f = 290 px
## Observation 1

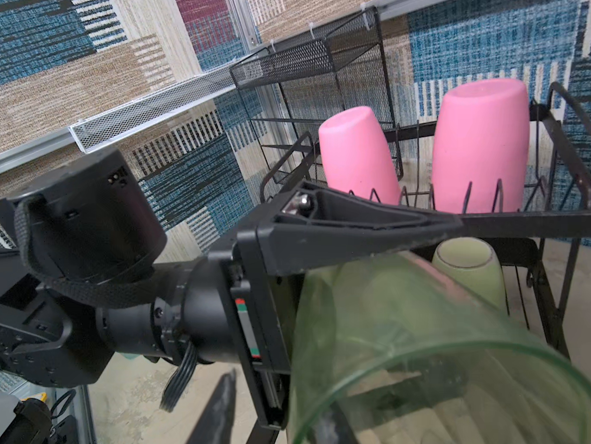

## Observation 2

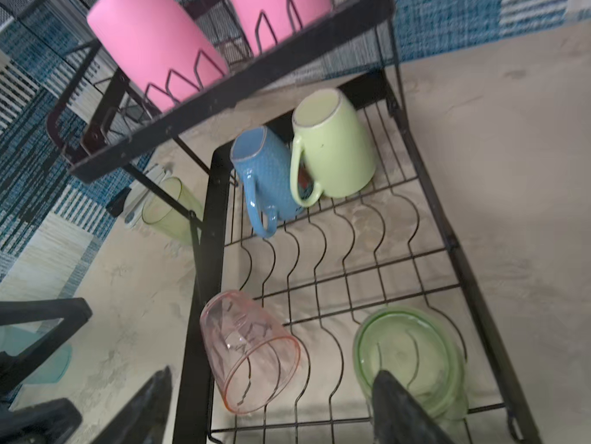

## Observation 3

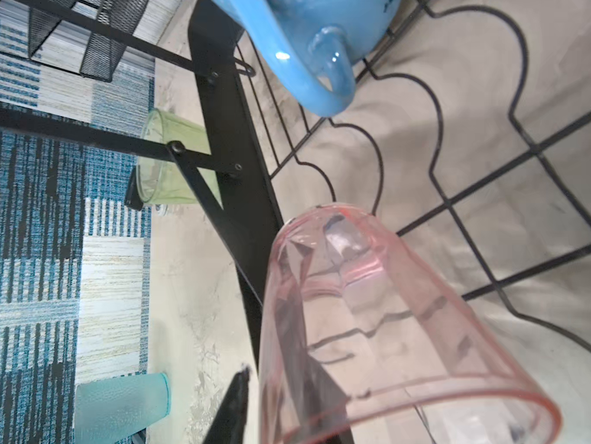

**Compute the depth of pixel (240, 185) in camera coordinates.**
About 0.211m.

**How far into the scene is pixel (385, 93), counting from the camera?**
About 0.179m.

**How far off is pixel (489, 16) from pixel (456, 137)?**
About 0.052m.

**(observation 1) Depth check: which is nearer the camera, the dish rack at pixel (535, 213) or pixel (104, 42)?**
The dish rack at pixel (535, 213).

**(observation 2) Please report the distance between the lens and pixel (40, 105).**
About 0.593m.

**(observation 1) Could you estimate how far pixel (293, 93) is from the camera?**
About 0.785m.

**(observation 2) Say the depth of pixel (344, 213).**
About 0.386m.

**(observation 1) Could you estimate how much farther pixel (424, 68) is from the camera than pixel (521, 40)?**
About 0.106m.

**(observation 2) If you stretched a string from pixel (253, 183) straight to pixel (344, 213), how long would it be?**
About 0.125m.

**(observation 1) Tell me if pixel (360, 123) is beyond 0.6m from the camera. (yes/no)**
No.

